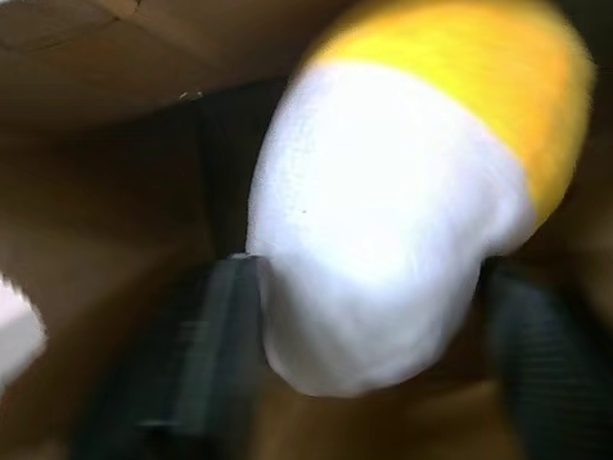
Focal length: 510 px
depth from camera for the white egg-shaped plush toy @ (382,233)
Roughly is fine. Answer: 3 inches
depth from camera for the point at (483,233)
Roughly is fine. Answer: 3 inches
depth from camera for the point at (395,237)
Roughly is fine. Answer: 3 inches
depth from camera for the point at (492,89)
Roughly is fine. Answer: 3 inches
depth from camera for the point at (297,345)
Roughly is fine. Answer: 3 inches
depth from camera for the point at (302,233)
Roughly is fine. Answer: 3 inches
